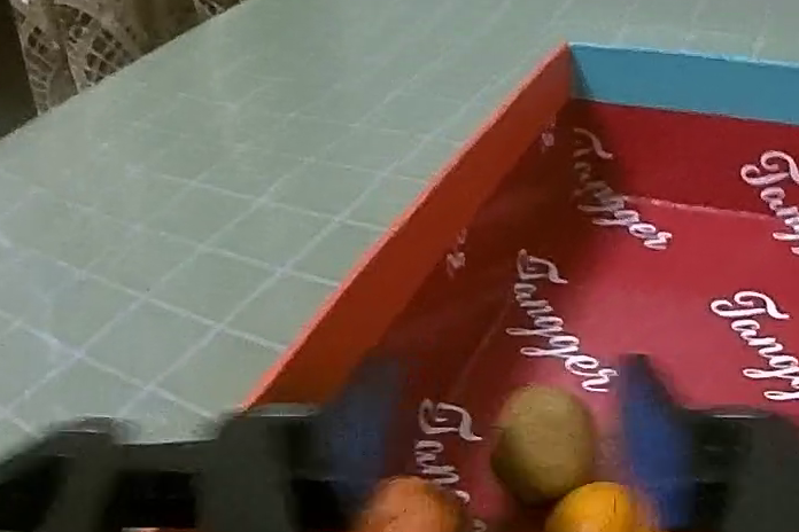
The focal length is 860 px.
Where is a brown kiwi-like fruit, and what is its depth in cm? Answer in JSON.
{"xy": [543, 454], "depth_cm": 17.4}
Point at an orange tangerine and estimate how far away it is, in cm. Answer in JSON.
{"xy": [595, 521], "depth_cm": 15.6}
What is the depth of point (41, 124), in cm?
39.6
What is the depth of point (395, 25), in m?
0.47
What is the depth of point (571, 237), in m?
0.27
